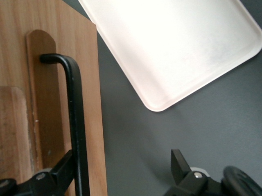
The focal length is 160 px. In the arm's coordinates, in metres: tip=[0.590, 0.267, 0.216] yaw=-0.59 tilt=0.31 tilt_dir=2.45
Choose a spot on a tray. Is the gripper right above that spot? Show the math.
Tray: at (176, 45)
Spot straight below the gripper: (159, 110)
Offset right in the picture ≈ 0.039 m
Offset up in the picture ≈ 0.149 m
Picture right, in the arm's axes = (cos(yaw), sin(yaw)) = (cos(-0.59), sin(-0.59)) = (0.831, -0.556)
Picture up, in the arm's axes = (-sin(yaw), cos(yaw)) = (0.556, 0.831)
Move = offset right · picture right + offset up · picture up = 0.039 · (0.831, -0.556) + 0.149 · (0.556, 0.831) = (0.115, 0.102) m
Target = tip + move = (0.590, 0.267) + (0.115, 0.102) = (0.705, 0.369) m
Distance to move = √(0.115² + 0.102²) = 0.154 m
Lined up (within 0.02 m)? 0.154 ≥ 0.02, so no
